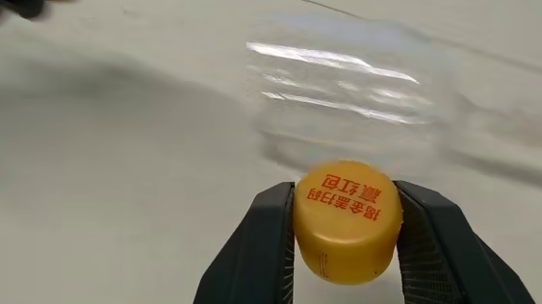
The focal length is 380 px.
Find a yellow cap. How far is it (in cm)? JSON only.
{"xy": [347, 220], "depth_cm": 8.1}
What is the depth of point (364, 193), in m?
0.086
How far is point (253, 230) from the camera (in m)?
0.073
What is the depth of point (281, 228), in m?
0.075
